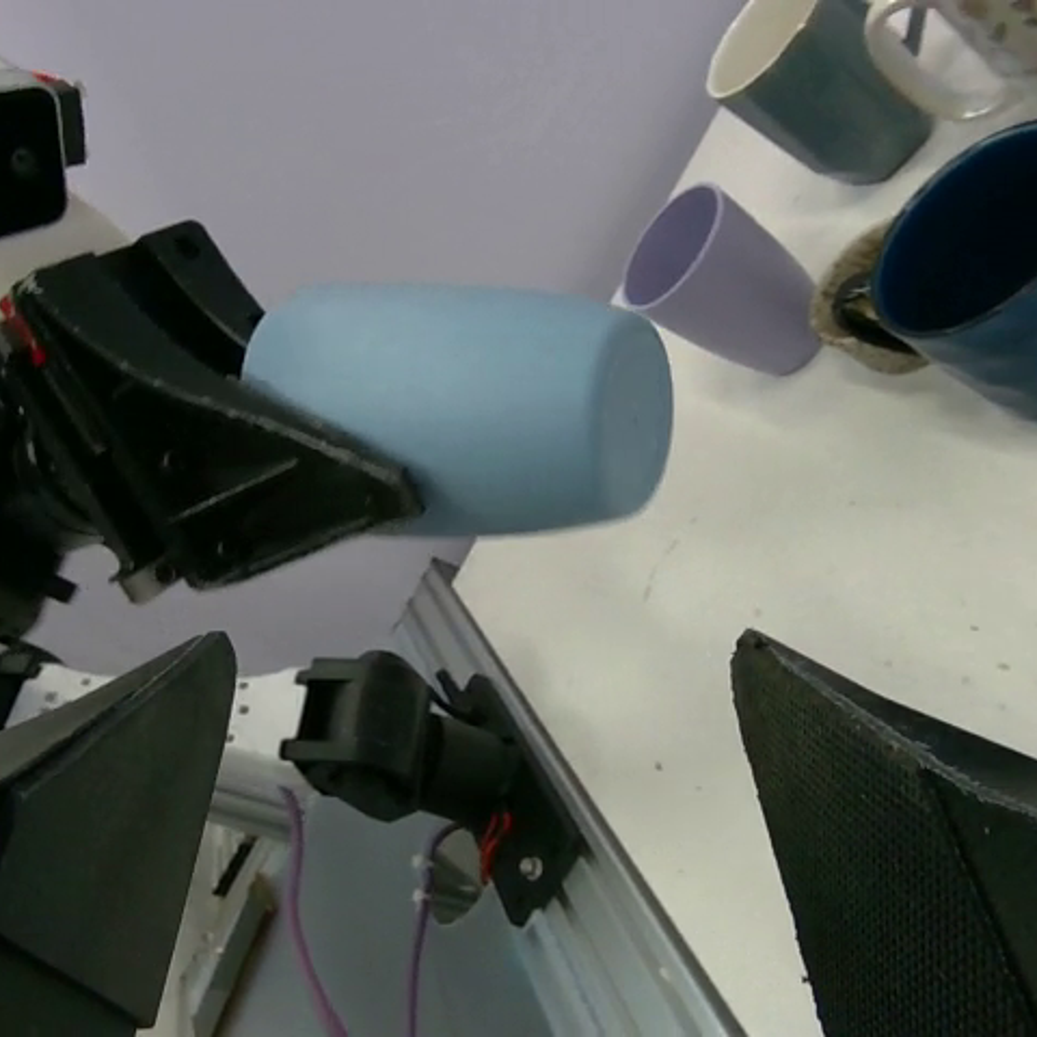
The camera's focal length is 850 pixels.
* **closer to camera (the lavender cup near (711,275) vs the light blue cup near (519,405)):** the light blue cup
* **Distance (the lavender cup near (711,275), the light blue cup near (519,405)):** 29 centimetres
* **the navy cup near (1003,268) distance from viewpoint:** 36 centimetres
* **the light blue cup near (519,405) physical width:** 6 centimetres
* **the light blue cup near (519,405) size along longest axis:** 9 centimetres
